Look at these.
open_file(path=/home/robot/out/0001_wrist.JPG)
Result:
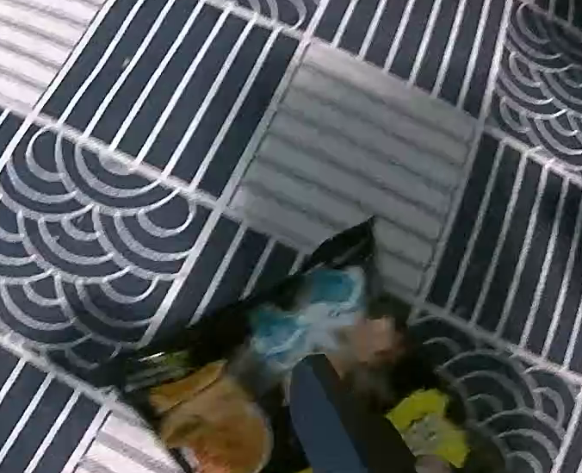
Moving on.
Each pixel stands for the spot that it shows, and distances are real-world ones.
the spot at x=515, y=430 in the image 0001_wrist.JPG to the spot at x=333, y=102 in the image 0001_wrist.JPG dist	13.3 centimetres.
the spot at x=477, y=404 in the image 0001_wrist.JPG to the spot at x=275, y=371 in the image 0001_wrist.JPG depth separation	2.8 centimetres.
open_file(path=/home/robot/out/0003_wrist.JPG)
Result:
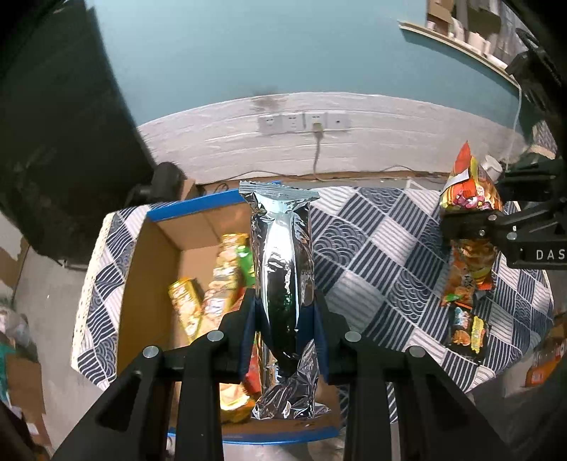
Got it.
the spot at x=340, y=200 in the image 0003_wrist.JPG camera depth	38.9 centimetres.
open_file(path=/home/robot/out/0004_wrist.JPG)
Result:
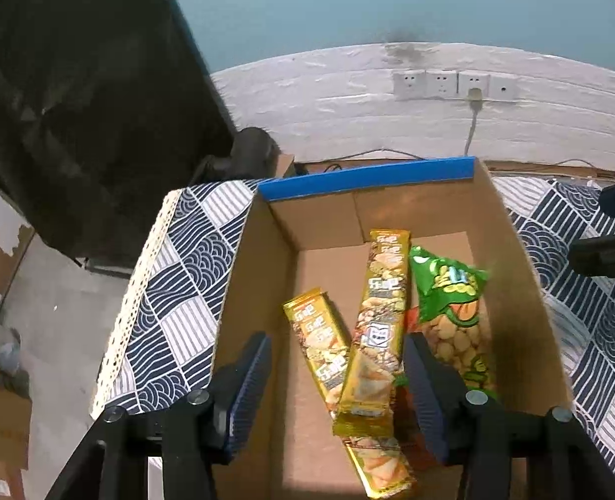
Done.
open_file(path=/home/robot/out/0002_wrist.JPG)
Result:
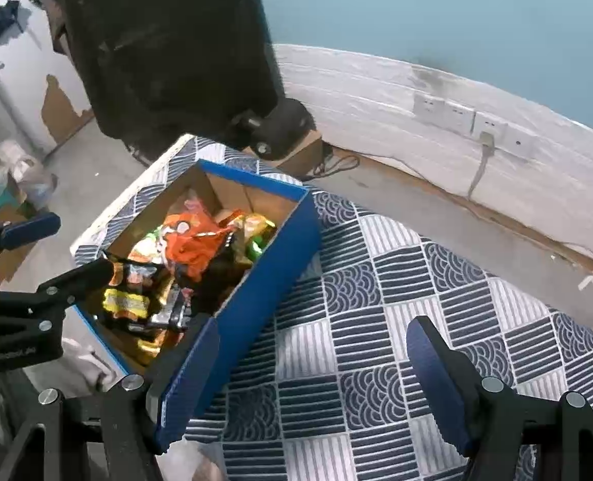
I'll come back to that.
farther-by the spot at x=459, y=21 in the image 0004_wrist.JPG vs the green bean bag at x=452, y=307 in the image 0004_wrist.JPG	30.3 centimetres.
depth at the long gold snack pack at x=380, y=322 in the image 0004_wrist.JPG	24.8 centimetres.
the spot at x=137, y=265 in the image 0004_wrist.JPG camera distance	43.0 centimetres.
